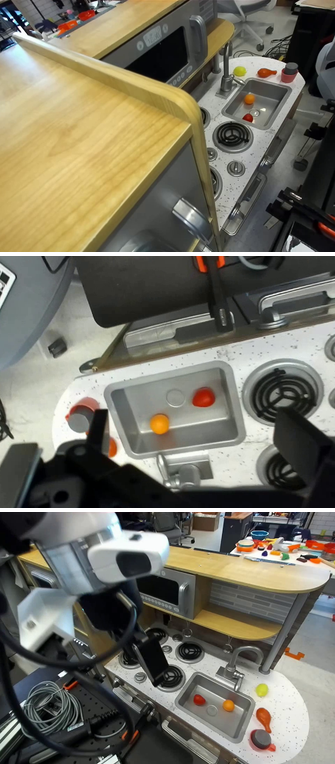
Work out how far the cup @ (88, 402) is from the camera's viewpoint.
Somewhere near 0.609 meters.
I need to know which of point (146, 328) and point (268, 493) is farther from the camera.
That would be point (146, 328).
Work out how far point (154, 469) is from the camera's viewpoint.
Somewhere near 0.661 meters.
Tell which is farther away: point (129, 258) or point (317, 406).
Point (317, 406) is further.
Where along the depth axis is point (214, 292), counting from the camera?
It's about 0.351 meters away.
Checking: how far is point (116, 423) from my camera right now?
It's 0.622 meters away.
